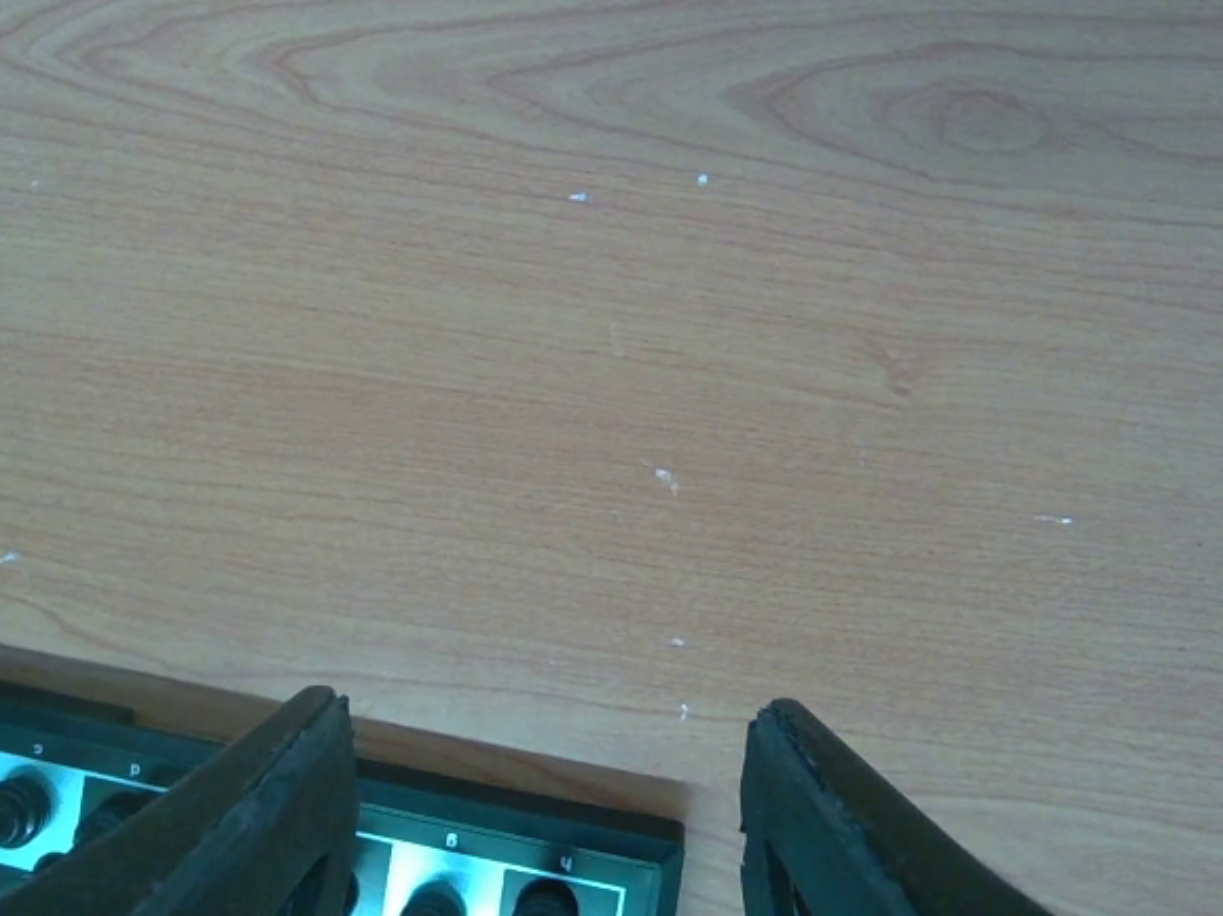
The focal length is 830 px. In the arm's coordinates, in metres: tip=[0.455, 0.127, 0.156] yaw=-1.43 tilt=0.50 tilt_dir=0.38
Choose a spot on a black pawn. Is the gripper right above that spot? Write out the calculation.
Black pawn: pixel (17, 807)
Spot straight below the gripper: (623, 583)
Gap right in the image ≈ -0.171 m
Gap up in the image ≈ -0.066 m
Image right, in the arm's axes = (cos(yaw), sin(yaw)) = (cos(-1.43), sin(-1.43)) = (0.140, -0.990)
Image up, in the arm's axes = (-sin(yaw), cos(yaw)) = (0.990, 0.140)
Move = gap right * image right + gap up * image up = -0.171 * (0.140, -0.990) + (-0.066) * (0.990, 0.140) = (-0.089, 0.160) m
New position = tip + move = (0.455, 0.127) + (-0.089, 0.160) = (0.366, 0.287) m
Distance to move = sqrt((-0.089)^2 + 0.160^2) = 0.183 m
Lined up (within 0.02 m)? 0.183 >= 0.02, so no
